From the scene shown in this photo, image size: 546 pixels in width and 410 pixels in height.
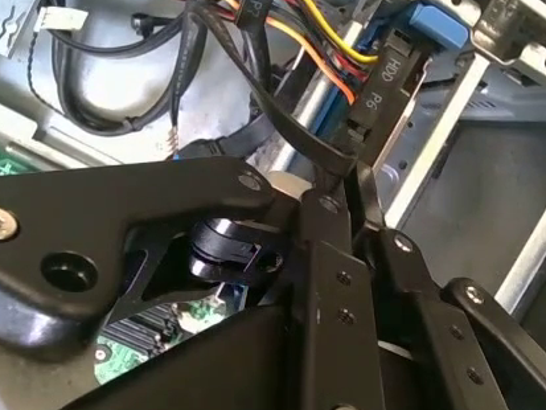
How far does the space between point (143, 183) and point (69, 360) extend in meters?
0.034

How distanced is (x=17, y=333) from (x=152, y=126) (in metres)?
0.251

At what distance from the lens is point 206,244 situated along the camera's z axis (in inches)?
4.23

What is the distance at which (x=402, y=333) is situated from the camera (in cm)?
9.9

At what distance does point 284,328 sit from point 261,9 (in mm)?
104

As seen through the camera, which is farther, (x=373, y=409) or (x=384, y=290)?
(x=384, y=290)

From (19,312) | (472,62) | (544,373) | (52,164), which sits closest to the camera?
(19,312)

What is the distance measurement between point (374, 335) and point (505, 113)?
0.541ft

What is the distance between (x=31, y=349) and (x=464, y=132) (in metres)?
0.268

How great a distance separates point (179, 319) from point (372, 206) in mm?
191

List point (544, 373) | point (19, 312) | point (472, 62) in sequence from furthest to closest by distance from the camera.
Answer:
point (472, 62), point (544, 373), point (19, 312)

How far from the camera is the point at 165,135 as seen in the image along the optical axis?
0.308 metres

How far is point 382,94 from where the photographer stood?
6.28 inches

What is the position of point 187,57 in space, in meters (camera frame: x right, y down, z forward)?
(-0.041, -0.070, 0.251)

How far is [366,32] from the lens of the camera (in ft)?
0.537

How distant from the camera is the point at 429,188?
1.015 feet

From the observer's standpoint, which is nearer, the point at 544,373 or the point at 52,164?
the point at 544,373

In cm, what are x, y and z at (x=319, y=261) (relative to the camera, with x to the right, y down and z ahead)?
(0.9, 1.0, 9.5)

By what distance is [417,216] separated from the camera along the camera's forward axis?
1.012 ft

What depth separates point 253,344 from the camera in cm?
8.1

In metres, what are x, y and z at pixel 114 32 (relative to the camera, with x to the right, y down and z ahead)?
(-0.088, -0.096, 0.296)

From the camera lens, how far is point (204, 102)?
1.012 ft

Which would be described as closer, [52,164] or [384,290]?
[384,290]
